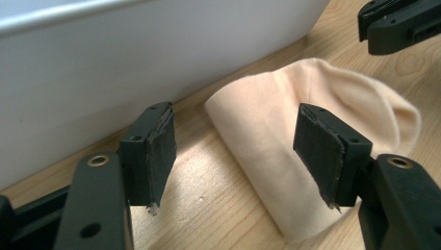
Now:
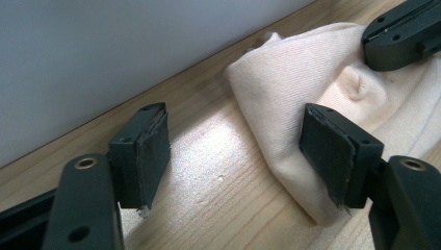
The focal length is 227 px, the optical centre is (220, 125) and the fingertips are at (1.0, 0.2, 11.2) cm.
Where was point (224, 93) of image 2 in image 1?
[206, 124]
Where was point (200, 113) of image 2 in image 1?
[184, 142]
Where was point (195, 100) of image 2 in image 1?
[178, 132]
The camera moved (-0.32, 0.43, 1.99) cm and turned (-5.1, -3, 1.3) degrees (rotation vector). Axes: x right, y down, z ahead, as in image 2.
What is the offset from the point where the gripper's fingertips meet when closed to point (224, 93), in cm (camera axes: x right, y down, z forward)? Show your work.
Match in image 1: (206, 124)
Lens distortion: small
With the camera's turn undone = (206, 124) rotated by (5.1, 3, -1.3) degrees = (218, 104)
Shift in y = 104 - 93 = 11 px
Pixels from centre = 104 - 125 = -21 px
Depth = (focal length × move down - pixels from centre × move ahead) / shift = (227 × 0.43 - (-21) × 1.99) / 11 = (97.61 - (-41.79)) / 11 = 139.4 / 11 = 12.7 cm
Right of the camera = (x - centre x) × depth / focal length = (224 - 220) × 12.7 / 227 = 0.2 cm
Down from the camera = (y - centre y) × depth / focal length = (93 - 125) × 12.7 / 227 = -1.8 cm
Offset = (right, down, depth) - fingertips = (0.2, -1.8, 12.7) - (1.0, 0.2, 11.2) = (-0.8, -2.0, 1.5) cm
Between the fingers? no
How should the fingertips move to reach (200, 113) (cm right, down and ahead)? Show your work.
Match in image 1: (184, 142)
Lens distortion: small
With the camera's turn undone = (184, 142) rotated by (5.1, 3, -1.3) degrees = (196, 122)
Shift in y = 122 - 113 = 9 px, too small to triangulate
Estimated depth ≈ 11.8 cm
Right of the camera = (x - centre x) × depth / focal length = (200 - 220) × 11.8 / 227 = -1.0 cm
Down from the camera = (y - centre y) × depth / focal length = (113 - 125) × 11.8 / 227 = -0.6 cm
Offset = (right, down, depth) - fingertips = (-1.0, -0.6, 11.8) - (1.0, 0.2, 11.2) = (-2.0, -0.8, 0.6) cm
Between the fingers? maybe
